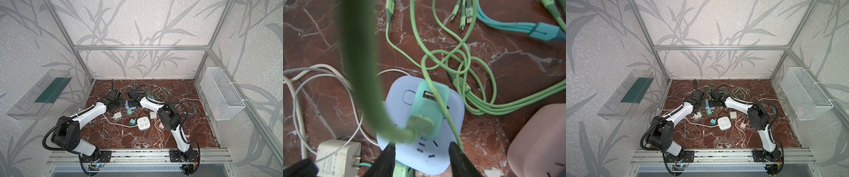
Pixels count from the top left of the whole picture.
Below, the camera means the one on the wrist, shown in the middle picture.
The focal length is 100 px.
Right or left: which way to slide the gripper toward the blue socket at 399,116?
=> Left.
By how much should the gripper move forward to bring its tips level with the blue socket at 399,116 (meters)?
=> 0.04 meters.
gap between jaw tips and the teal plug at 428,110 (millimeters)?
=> 42 millimeters.
